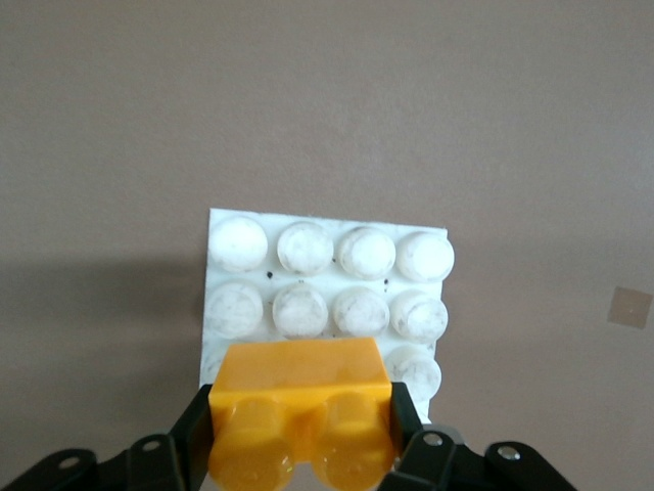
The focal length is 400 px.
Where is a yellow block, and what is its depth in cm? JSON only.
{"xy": [291, 401], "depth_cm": 13.5}
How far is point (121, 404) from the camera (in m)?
0.203
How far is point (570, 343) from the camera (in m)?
0.246
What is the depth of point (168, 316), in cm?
20.4
